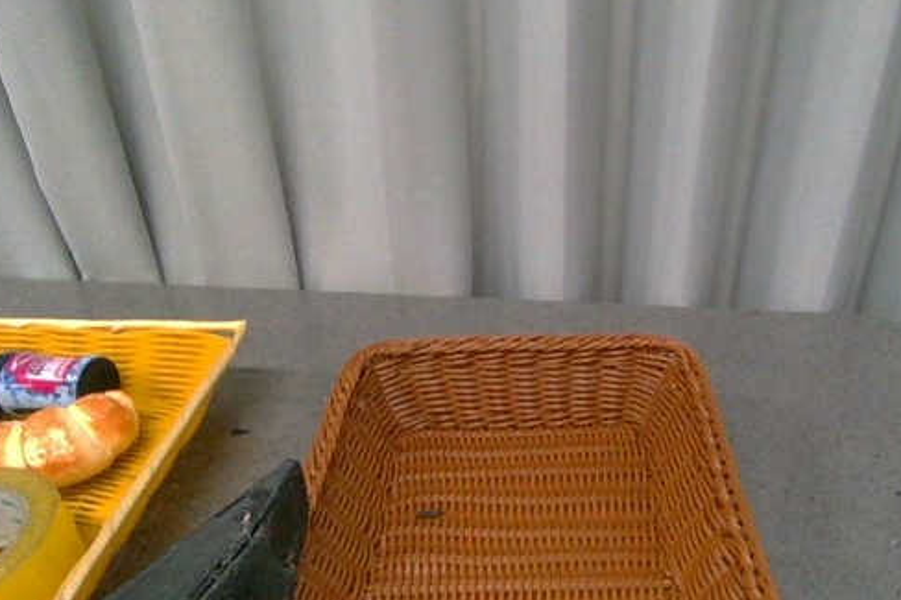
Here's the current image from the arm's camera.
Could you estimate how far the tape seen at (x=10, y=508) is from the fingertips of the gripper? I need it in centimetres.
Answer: The fingertips are 42.9 cm from the tape seen at (x=10, y=508).
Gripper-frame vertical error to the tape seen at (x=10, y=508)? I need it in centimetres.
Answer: The TCP, moving up or down in the gripper's frame to center on the tape seen at (x=10, y=508), needs to go 22.3 cm down.
